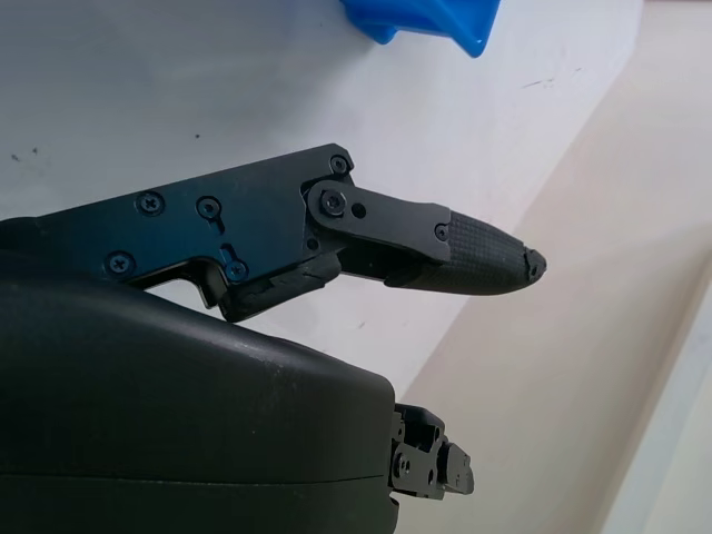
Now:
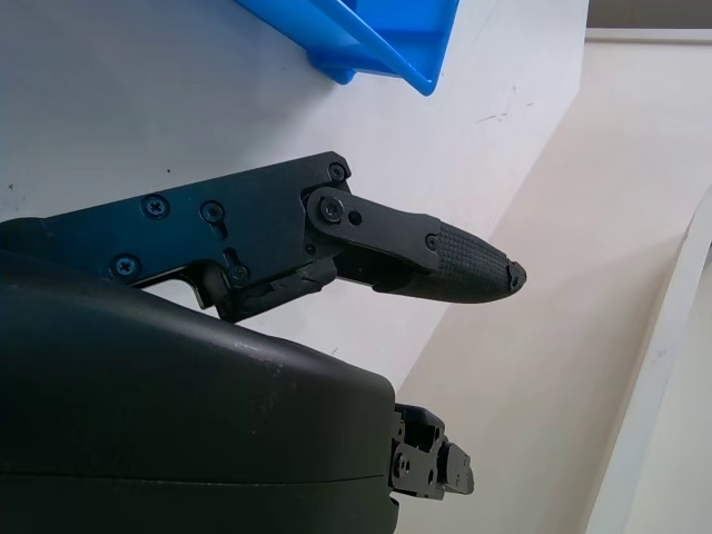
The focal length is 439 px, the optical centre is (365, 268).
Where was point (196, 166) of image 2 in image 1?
[226, 131]
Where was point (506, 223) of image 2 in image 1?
[545, 196]
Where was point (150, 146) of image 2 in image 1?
[178, 109]
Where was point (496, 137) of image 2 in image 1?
[541, 104]
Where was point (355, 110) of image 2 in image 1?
[394, 73]
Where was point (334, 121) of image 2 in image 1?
[371, 85]
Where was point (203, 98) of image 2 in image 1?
[234, 57]
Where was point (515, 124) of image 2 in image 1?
[563, 90]
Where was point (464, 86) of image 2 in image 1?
[512, 47]
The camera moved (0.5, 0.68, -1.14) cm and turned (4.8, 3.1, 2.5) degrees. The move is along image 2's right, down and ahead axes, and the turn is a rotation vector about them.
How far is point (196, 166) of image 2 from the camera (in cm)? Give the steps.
Match in image 1: (226, 131)
Lens distortion: small
Without the rotation = (226, 131) rotated by (-4.8, -3.1, -2.5) degrees = (198, 175)
Parallax in y = 175 − 166 = 9 px, too small to triangulate
Estimated depth ≈ 21.5 cm
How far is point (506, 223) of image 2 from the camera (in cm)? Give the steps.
Match in image 1: (545, 196)
Lens distortion: small
Without the rotation = (545, 196) rotated by (-4.8, -3.1, -2.5) degrees = (514, 227)
Parallax in x = 514 − 506 = 8 px, too small to triangulate
Estimated depth ≈ 59.0 cm
